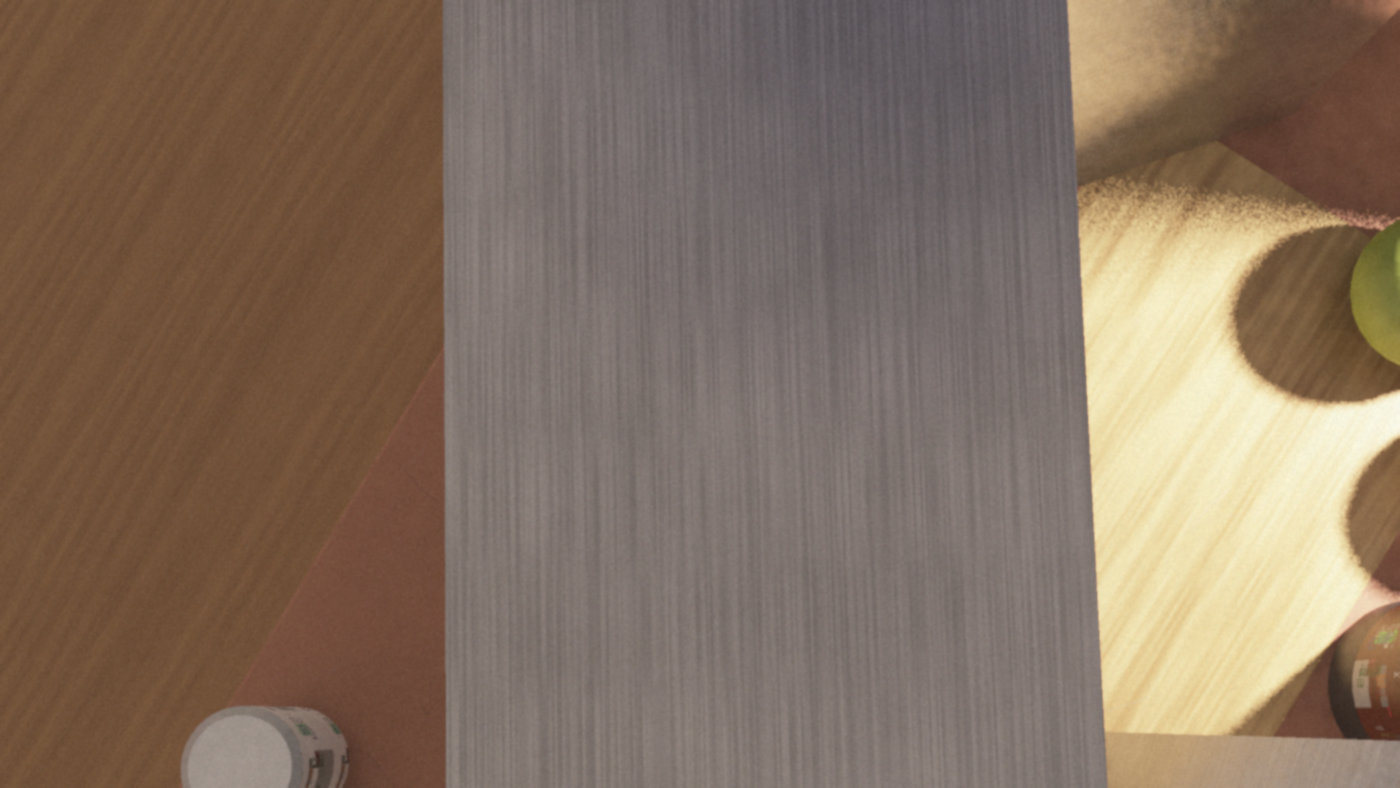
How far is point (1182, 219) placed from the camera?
109.0cm

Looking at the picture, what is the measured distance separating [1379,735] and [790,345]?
570 millimetres

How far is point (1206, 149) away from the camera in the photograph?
3.594 ft

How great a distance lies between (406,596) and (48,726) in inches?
29.02

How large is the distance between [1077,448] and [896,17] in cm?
12.2

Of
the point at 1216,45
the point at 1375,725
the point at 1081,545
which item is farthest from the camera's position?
the point at 1375,725

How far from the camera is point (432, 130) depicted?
1.751m

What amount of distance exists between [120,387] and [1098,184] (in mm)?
927

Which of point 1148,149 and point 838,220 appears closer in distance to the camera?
point 838,220

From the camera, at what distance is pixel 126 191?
1742mm

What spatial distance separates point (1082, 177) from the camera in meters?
1.068

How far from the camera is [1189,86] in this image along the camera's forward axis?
0.942 m

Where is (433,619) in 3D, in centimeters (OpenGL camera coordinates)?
(-13.3, -11.3, -105.7)

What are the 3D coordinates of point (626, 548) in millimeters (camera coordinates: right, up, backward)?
(-19, -39, -531)

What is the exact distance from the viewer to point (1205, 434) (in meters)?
1.073

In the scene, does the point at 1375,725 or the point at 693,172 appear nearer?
the point at 693,172

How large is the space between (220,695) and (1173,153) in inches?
36.81

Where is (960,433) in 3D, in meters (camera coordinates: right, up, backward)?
(0.066, -0.010, -0.536)

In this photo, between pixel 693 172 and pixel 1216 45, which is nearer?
pixel 693 172

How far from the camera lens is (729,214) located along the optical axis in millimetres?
545

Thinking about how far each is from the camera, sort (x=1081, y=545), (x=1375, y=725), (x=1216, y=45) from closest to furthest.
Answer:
(x=1081, y=545)
(x=1216, y=45)
(x=1375, y=725)

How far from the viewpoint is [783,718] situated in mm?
525

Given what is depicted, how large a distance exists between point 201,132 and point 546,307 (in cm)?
128.0
